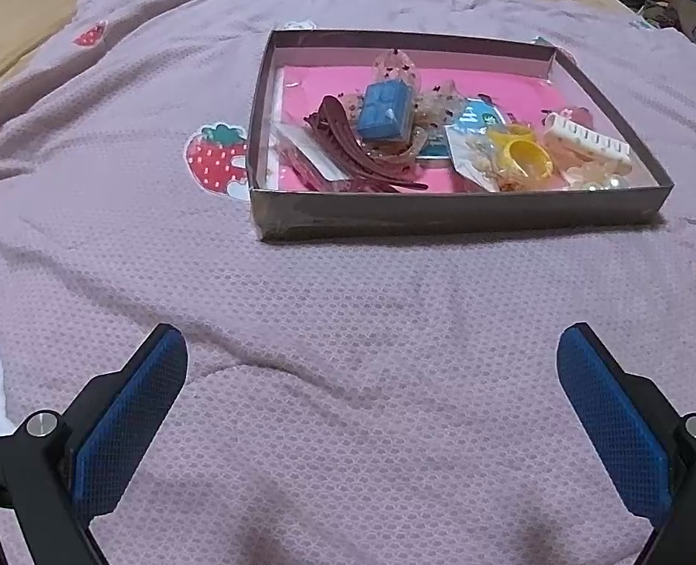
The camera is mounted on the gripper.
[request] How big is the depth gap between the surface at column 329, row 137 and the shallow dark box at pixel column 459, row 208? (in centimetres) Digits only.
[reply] 3.9
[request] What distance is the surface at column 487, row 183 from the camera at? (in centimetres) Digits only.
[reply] 28.2
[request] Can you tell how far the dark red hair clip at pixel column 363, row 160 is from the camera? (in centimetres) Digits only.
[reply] 29.1
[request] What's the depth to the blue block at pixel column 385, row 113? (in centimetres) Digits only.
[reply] 28.8
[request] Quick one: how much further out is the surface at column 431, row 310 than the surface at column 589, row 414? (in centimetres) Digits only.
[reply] 15.2
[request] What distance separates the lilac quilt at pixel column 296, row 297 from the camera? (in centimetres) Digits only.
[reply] 24.6
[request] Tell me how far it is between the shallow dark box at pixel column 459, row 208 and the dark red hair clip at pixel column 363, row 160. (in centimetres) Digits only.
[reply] 7.4
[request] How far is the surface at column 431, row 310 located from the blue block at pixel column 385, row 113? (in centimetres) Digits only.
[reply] 13.6
